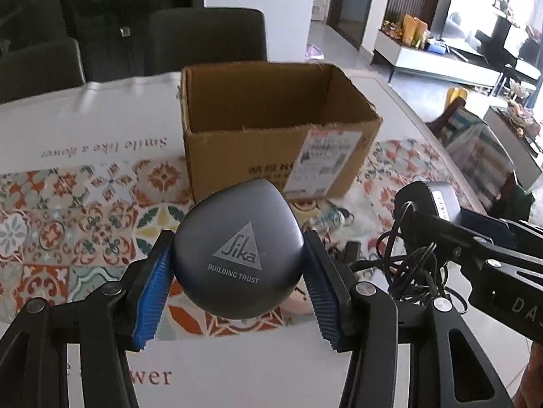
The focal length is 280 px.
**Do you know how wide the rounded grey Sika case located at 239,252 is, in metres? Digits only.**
0.046

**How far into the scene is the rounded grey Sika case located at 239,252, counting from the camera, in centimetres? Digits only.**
8.6

